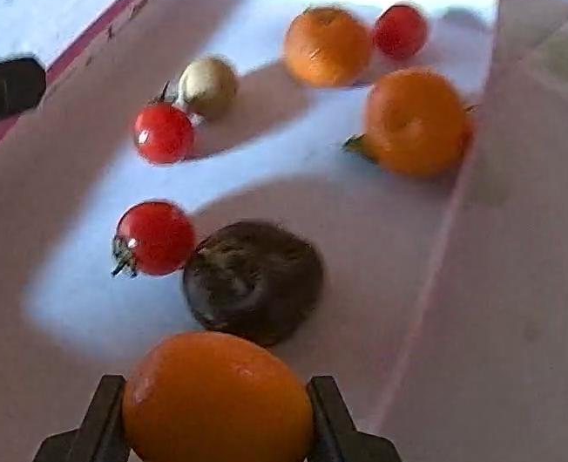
(1) What's the spatial distance between the pink tray located at column 16, row 194 and the orange located at column 215, row 413?
[A] 2 cm
[B] 4 cm
[C] 8 cm
[D] 17 cm
Solution: [D]
(2) How distant is the spot at column 393, row 145 from the spot at column 539, row 53?
[A] 28 cm
[B] 126 cm
[C] 60 cm
[D] 13 cm
Solution: [D]
(3) Depth of the spot at column 227, row 90 from the viewer?
[A] 22 cm
[B] 90 cm
[C] 11 cm
[D] 45 cm
Solution: [A]
(4) What depth does the camera see the orange located at column 215, row 413 at?
[A] 7 cm
[B] 10 cm
[C] 5 cm
Solution: [B]
